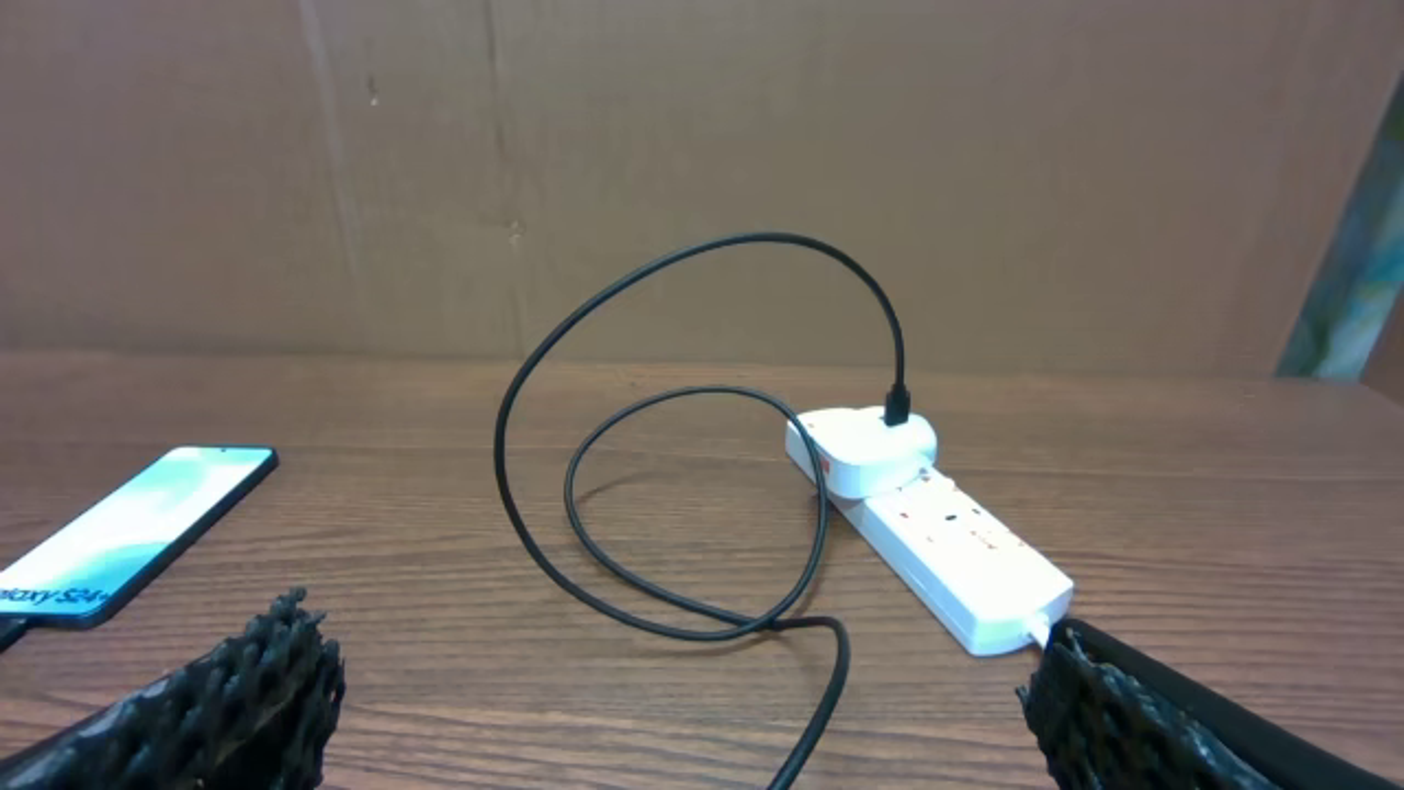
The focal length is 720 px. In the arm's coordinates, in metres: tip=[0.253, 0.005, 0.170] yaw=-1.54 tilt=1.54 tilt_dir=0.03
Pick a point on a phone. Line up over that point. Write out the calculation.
Phone: pixel (84, 571)
Going straight down, the gripper lands: below the picture
Gap right in the picture ~ -0.319 m
Gap up in the picture ~ 0.215 m
Picture right, in the arm's axes = (cos(yaw), sin(yaw)) = (cos(-1.54), sin(-1.54)) = (0.031, -1.000)
Picture up, in the arm's axes = (-sin(yaw), cos(yaw)) = (1.000, 0.031)
Move = gap right * picture right + gap up * picture up = -0.319 * (0.031, -1.000) + 0.215 * (1.000, 0.031) = (0.205, 0.326) m
Target = tip + move = (0.253, 0.005) + (0.205, 0.326) = (0.458, 0.331) m
Length of the move = sqrt(0.205**2 + 0.326**2) = 0.385 m
Lined up already (within 0.02 m)? 0.385 >= 0.02, so no
